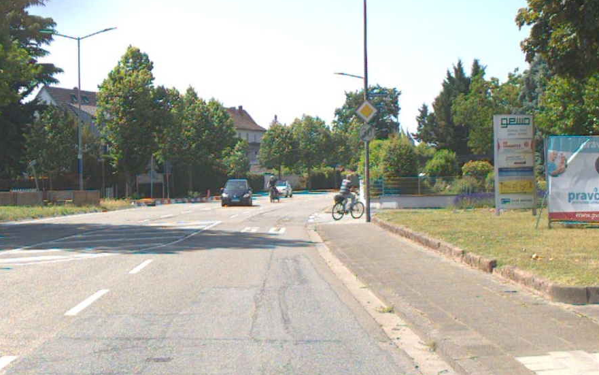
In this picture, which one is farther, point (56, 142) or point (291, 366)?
point (56, 142)

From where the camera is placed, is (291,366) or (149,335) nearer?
(291,366)

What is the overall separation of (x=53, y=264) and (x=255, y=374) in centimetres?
1160

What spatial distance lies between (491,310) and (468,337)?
6.44 feet

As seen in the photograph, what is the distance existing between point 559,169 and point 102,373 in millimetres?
17249

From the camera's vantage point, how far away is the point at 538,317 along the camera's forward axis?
1139 cm

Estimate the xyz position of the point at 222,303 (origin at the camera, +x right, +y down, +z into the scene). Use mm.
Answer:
(-957, 1380, 13632)

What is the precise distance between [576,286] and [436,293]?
2194 mm

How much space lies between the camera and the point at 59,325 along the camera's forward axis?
37.7ft

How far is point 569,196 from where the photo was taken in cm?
2422

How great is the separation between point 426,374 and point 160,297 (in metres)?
6.27

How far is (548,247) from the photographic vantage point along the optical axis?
18362 mm

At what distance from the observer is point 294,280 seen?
56.7ft

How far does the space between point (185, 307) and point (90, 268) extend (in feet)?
20.7

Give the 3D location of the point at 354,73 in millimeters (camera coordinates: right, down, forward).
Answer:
(1992, -3941, 39997)

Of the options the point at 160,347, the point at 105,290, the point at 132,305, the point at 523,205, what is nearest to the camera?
the point at 160,347

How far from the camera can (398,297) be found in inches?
555

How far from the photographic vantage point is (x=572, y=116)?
3716 cm

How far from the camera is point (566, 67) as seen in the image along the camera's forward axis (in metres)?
18.1

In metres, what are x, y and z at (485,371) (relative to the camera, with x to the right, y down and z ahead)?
(1.44, 1.36, 8.61)

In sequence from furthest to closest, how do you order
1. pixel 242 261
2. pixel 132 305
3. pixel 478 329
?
pixel 242 261 → pixel 132 305 → pixel 478 329

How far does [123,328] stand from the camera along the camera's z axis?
11.3 meters
